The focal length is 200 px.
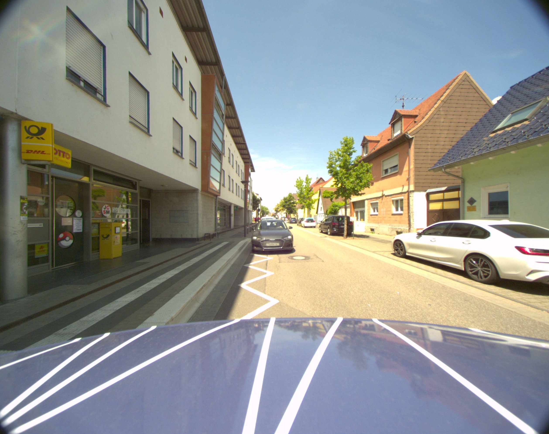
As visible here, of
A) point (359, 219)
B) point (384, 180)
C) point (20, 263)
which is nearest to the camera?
point (20, 263)

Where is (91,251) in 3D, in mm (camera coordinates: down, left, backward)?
(1101, 5898, -6335)

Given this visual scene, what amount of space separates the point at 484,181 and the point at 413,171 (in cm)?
447

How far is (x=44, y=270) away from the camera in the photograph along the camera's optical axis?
15.9ft

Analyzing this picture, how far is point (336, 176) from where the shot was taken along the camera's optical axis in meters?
13.8

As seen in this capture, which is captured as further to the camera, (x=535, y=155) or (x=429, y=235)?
(x=535, y=155)

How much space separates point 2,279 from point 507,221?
14.7 meters

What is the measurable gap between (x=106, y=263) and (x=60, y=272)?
111 cm

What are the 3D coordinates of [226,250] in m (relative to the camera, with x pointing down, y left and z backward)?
(1.54, 2.18, -8.98)

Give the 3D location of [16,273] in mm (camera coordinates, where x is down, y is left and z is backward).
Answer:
(950, 4327, -3293)

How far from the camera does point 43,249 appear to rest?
479 centimetres

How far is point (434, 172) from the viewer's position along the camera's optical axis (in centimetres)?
1024

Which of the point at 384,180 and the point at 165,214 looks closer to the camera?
the point at 165,214

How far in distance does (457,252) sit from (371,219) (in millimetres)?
13904

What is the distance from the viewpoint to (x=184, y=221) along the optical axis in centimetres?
1136

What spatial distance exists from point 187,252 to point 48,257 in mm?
4122

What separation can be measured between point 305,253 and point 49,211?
8.44 metres

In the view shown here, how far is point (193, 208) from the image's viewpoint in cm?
1140

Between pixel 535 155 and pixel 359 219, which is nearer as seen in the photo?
pixel 535 155

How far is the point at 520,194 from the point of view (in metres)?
7.57

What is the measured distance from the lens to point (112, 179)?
753 centimetres

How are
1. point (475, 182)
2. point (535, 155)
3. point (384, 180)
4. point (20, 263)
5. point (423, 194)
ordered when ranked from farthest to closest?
point (384, 180) > point (423, 194) > point (475, 182) > point (535, 155) > point (20, 263)

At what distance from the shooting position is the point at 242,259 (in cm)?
805
